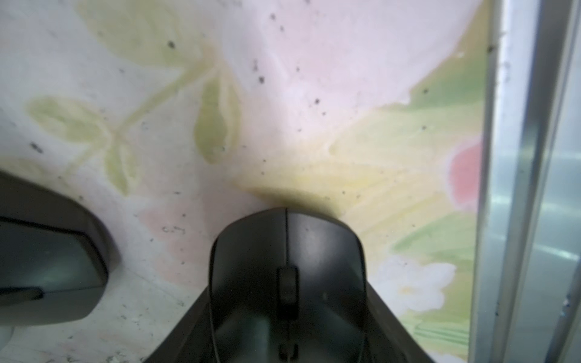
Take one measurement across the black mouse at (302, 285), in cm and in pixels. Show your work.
Actual span: about 5.6 cm
Edges: (208, 285), (365, 285)
Span in the image = 365 - 208 = 157 px
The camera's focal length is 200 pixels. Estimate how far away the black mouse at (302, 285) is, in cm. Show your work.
Depth = focal length * actual span / span in the image = 200 * 5.6 / 157 = 7.1 cm
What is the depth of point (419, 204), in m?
0.078
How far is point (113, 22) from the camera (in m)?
0.056
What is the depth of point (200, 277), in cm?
9.7
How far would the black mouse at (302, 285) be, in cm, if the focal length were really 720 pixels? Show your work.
Depth = focal length * actual span / span in the image = 720 * 5.6 / 157 = 25.7 cm
